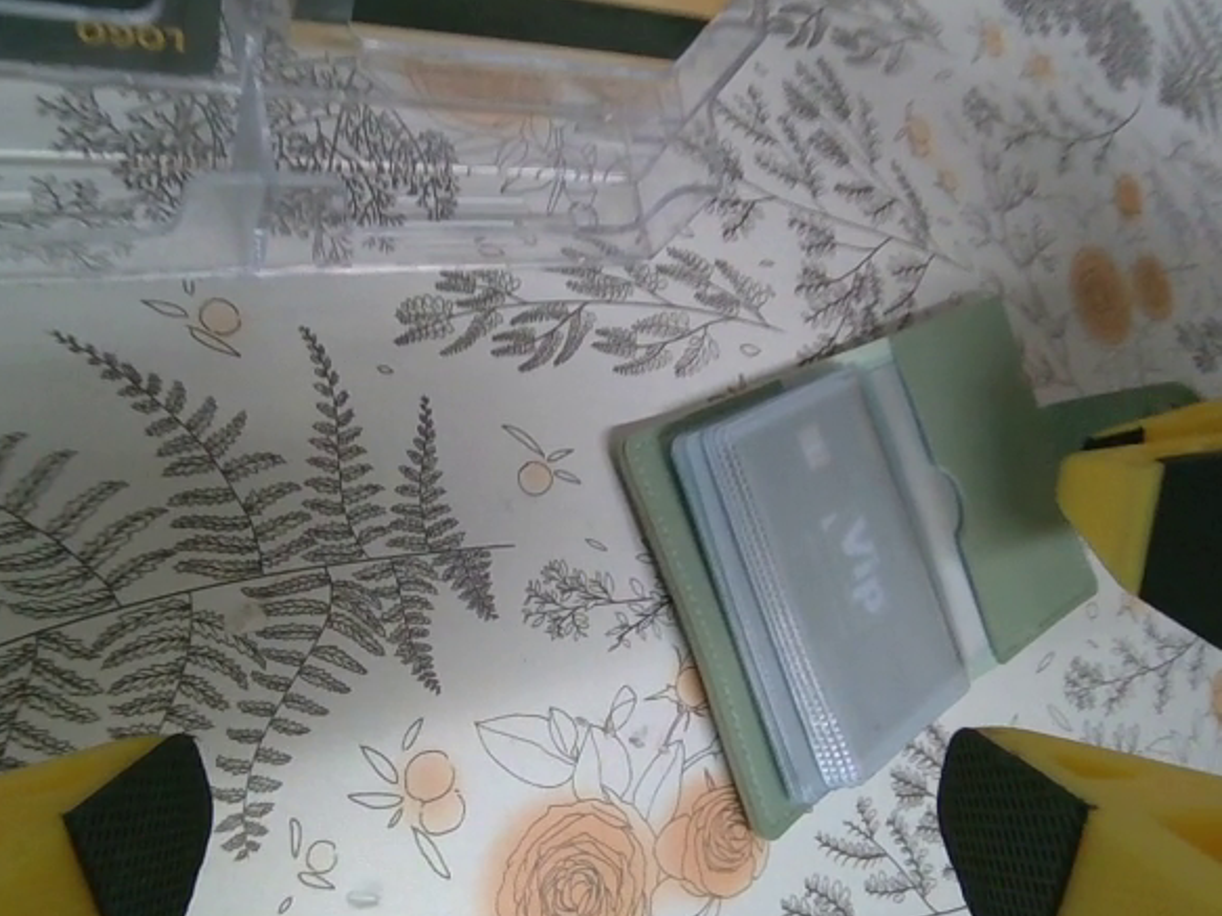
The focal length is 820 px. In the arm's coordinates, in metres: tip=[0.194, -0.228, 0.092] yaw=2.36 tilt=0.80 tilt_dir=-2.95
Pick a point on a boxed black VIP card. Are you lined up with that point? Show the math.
Boxed black VIP card: at (78, 17)
Going straight down, the gripper lands at: (373, 710)
Gap right in the picture ≈ -0.059 m
Gap up in the picture ≈ 0.109 m
Picture right, in the arm's axes = (cos(yaw), sin(yaw)) = (cos(2.36), sin(2.36)) = (-0.710, 0.704)
Picture up, in the arm's axes = (-sin(yaw), cos(yaw)) = (-0.704, -0.710)
Move = gap right × picture right + gap up × picture up = -0.059 × (-0.710, 0.704) + 0.109 × (-0.704, -0.710) = (-0.035, -0.119) m
Target = tip + move = (0.194, -0.228) + (-0.035, -0.119) = (0.159, -0.347) m
Length of the move = √((-0.035)² + (-0.119)²) = 0.124 m
Lined up (within 0.02 m)? 0.124 ≥ 0.02, so no
